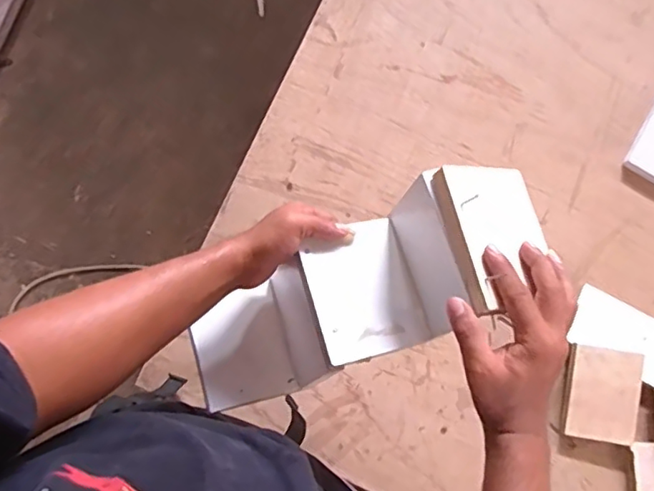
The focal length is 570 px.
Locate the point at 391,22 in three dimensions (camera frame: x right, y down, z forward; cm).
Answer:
(10.0, -34.5, 88.4)

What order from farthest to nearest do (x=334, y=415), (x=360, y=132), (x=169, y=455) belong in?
(x=360, y=132) → (x=334, y=415) → (x=169, y=455)

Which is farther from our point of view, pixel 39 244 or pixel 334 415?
pixel 39 244

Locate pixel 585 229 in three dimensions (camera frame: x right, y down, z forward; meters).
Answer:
(0.376, -0.023, 0.831)

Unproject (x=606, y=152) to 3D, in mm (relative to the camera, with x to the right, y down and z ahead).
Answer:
(418, -140, 854)

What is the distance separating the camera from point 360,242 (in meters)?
0.591

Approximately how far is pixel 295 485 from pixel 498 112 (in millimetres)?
640

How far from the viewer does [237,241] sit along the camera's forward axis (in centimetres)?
55.8

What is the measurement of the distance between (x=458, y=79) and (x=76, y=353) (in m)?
0.679

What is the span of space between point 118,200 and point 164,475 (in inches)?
49.46

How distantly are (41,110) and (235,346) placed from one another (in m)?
1.170

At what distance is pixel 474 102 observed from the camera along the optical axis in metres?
0.871

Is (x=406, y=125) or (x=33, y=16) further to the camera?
(x=33, y=16)

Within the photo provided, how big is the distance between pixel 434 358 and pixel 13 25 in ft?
4.588

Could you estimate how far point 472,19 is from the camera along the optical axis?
89.7cm

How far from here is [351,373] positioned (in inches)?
30.74

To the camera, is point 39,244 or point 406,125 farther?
point 39,244

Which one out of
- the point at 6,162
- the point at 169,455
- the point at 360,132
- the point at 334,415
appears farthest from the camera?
the point at 6,162

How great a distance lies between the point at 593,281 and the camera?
81.5cm

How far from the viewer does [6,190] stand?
1473 mm

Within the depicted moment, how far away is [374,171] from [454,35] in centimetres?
25.3

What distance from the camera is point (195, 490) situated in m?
0.387

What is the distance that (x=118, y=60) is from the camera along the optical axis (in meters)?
1.516
